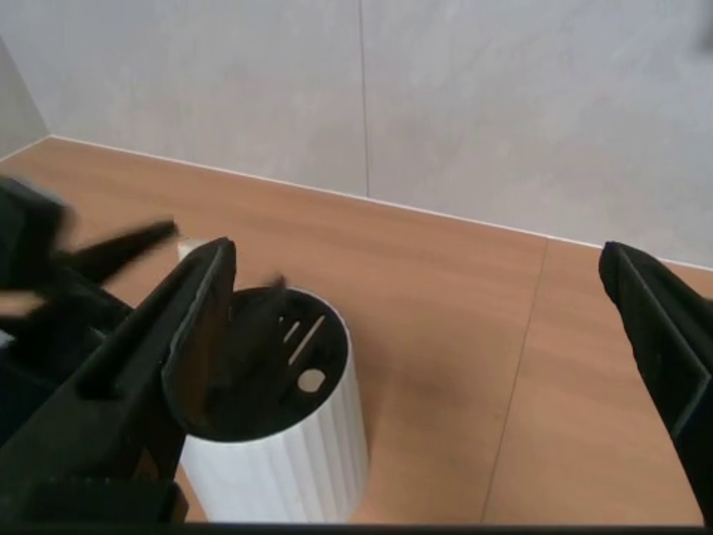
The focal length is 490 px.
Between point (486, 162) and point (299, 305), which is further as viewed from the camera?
point (486, 162)

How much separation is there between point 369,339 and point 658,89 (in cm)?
48.1

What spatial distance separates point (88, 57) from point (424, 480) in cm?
96.2

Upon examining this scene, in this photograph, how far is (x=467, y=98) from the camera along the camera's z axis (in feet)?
2.249

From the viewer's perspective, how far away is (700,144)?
0.595 metres

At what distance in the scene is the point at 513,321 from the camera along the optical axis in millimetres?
643

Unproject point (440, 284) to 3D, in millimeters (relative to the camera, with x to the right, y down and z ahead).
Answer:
(124, 25, 707)

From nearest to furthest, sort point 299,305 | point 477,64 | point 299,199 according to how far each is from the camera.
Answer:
1. point 299,305
2. point 477,64
3. point 299,199

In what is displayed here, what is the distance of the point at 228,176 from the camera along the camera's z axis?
3.230 feet

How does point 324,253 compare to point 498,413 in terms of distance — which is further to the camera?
point 324,253

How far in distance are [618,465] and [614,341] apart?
177 mm

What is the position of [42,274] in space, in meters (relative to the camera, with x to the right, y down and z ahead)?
(-0.148, 0.003, 0.237)

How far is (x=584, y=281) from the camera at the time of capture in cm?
69.3

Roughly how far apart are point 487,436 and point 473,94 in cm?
45.8

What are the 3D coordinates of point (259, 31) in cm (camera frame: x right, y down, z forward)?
(-15.0, -36.6, 75.9)

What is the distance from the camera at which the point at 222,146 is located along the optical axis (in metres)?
0.941

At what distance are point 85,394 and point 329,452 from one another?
316 mm

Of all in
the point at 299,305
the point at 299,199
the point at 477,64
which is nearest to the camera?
the point at 299,305

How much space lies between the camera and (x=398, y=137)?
770 millimetres

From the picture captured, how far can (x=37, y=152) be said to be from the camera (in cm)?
109.6

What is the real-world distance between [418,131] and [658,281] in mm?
684

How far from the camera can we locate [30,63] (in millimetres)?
1024

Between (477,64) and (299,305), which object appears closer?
(299,305)
